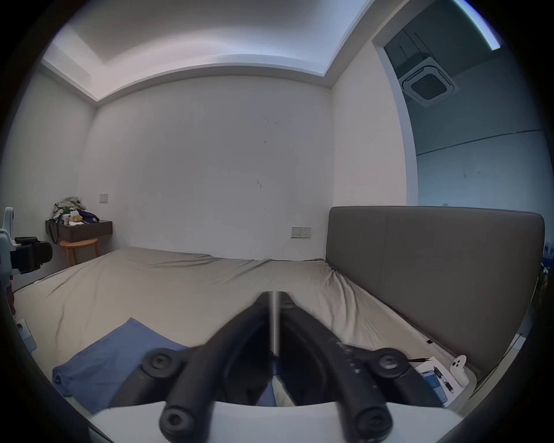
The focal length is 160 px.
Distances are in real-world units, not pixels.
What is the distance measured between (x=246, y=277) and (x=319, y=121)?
1.51 meters

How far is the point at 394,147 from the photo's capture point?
69.3 centimetres

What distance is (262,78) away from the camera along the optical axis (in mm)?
1265

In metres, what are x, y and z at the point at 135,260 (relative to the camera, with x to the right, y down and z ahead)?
(-1.089, 0.298, 0.926)

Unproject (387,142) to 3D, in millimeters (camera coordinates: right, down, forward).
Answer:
(640, -465, 740)

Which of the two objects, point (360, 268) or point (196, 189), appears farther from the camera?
point (196, 189)

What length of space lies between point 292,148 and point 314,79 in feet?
2.92

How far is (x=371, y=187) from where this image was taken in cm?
91.8

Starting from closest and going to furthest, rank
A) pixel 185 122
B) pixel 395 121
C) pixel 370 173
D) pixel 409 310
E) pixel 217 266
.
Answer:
1. pixel 409 310
2. pixel 395 121
3. pixel 370 173
4. pixel 217 266
5. pixel 185 122

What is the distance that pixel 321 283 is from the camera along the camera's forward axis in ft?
3.16

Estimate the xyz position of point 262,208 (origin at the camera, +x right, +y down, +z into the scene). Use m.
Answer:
(-0.123, -0.118, 1.369)

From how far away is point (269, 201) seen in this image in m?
1.37

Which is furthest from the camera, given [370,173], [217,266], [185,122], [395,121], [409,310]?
[185,122]

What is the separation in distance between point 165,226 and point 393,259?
5.570 ft

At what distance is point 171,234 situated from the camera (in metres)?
1.28

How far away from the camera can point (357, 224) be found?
3.210ft

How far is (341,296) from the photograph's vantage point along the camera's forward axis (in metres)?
0.79

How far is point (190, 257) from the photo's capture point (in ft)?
4.00

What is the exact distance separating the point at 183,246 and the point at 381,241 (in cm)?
149.9

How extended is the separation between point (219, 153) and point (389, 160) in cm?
128.5

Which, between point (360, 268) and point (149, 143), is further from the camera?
point (149, 143)

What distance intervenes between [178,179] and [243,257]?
0.91m
